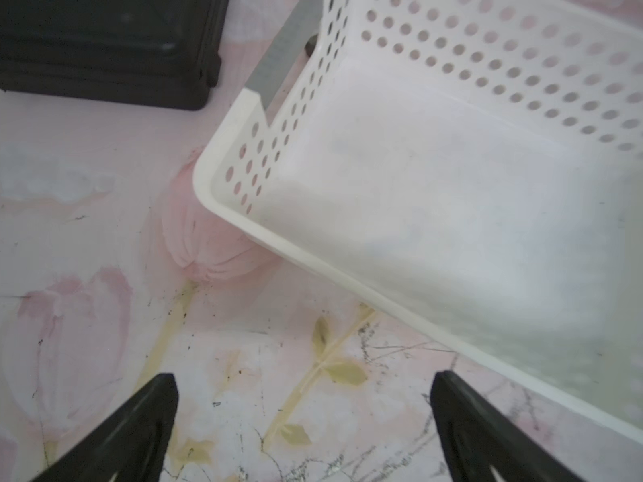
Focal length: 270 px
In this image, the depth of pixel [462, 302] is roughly 20.9 cm.
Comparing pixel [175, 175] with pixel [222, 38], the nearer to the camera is pixel [175, 175].
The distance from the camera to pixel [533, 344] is 20.6 cm.
